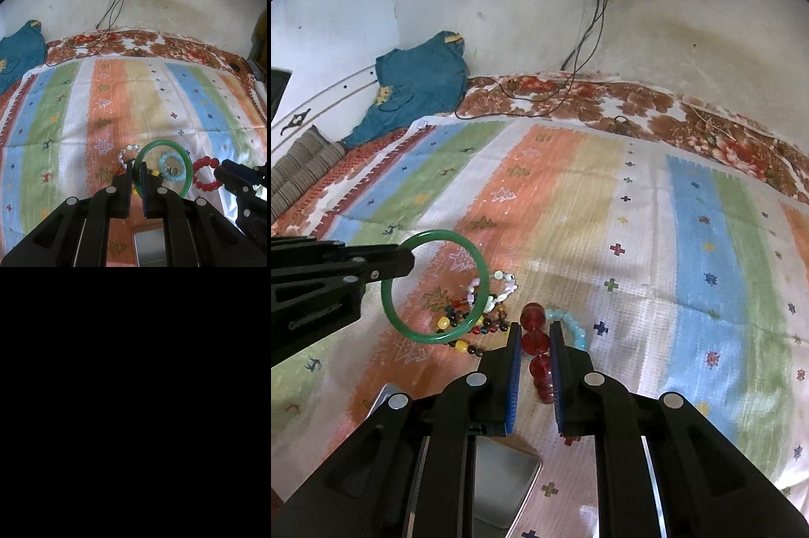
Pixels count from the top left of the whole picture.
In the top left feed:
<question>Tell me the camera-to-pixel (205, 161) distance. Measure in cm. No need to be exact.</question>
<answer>14</answer>
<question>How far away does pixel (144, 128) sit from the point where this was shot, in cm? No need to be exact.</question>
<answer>31</answer>
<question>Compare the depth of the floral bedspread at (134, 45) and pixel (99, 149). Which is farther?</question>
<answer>floral bedspread at (134, 45)</answer>
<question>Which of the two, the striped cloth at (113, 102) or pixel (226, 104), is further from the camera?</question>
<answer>pixel (226, 104)</answer>
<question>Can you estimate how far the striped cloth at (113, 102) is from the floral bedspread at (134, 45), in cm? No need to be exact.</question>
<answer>46</answer>
